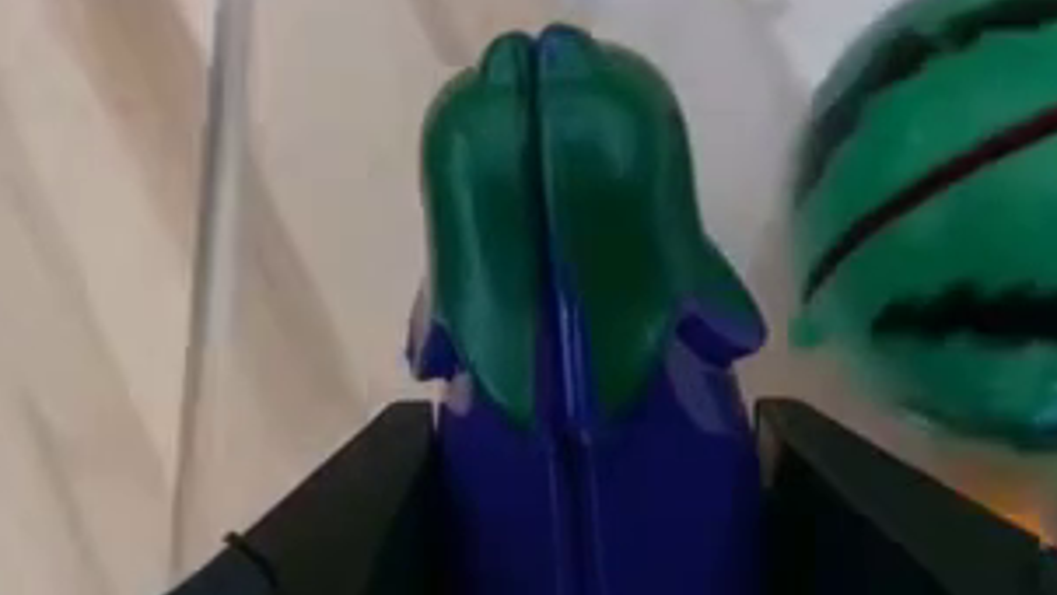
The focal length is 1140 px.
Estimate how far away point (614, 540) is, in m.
0.080
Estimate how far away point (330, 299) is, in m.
0.206
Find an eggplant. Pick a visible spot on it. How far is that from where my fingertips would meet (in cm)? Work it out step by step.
Where the fingertips would meet: at (595, 447), depth ≈ 10.9 cm
Eggplant: at (565, 442), depth ≈ 8.0 cm
Forward = object depth − fingertip depth = 8.0 − 10.9 = -2.9 cm
Right of the fingertips ≈ -0.5 cm
Down from the fingertips ≈ -0.5 cm
Straight-line distance = √(forward² + right² + down²) = √((-2.9)² + (-0.5)² + (-0.5)²) = 3.0 cm
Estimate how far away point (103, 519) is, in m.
0.224
